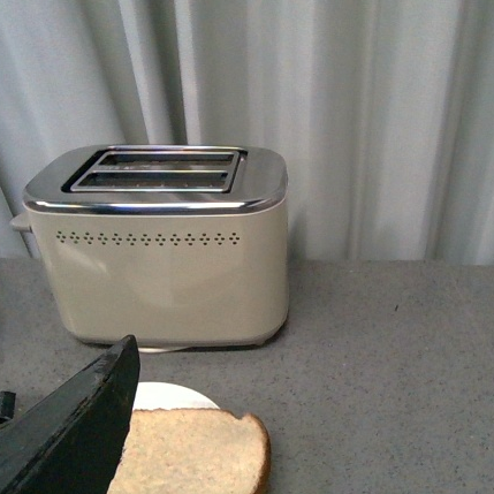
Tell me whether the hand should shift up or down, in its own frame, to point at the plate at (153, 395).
down
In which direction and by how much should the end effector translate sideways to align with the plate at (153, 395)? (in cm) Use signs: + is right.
-12.5
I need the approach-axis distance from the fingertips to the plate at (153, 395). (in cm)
21.9
